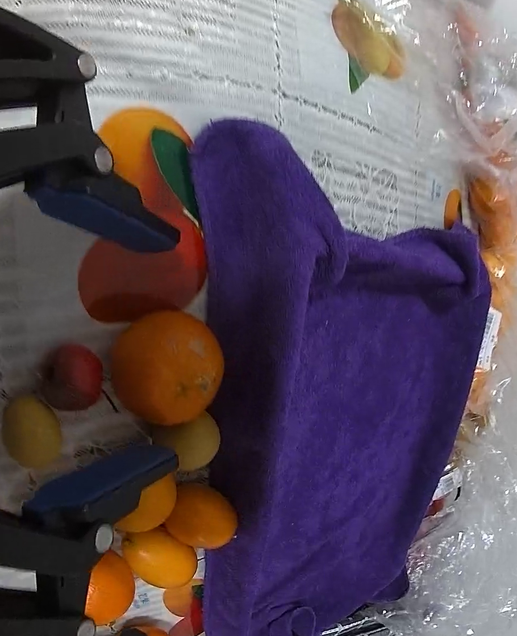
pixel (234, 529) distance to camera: 6 inches
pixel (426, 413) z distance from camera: 10 inches
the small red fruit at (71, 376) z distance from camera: 4 inches
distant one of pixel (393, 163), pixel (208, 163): pixel (393, 163)
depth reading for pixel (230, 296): 5 inches
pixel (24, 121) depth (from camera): 3 inches
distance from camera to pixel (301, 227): 5 inches
